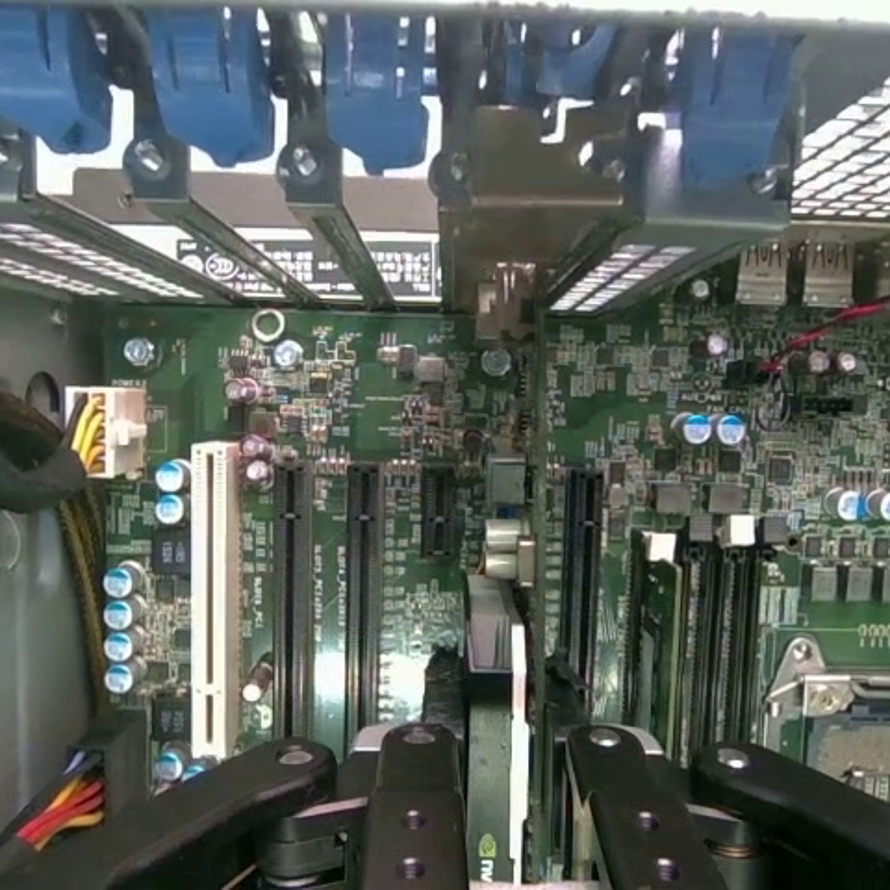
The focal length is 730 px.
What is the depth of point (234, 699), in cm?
20.3
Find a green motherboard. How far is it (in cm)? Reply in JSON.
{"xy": [355, 390], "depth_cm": 20.6}
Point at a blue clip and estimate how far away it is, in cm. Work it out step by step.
Location: (204, 75)
Edges: (157, 94), (264, 74)
Span in the image = sqrt((264 - 157)**2 + (94 - 74)**2) = 109 px
Real span ~ 1.2 cm
Depth = focal length * real span / span in the image = 730 * 1.2 / 109 = 8.0 cm
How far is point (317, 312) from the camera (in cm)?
20.5
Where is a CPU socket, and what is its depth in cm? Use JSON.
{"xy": [883, 714], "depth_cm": 21.4}
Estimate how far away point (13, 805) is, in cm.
17.8
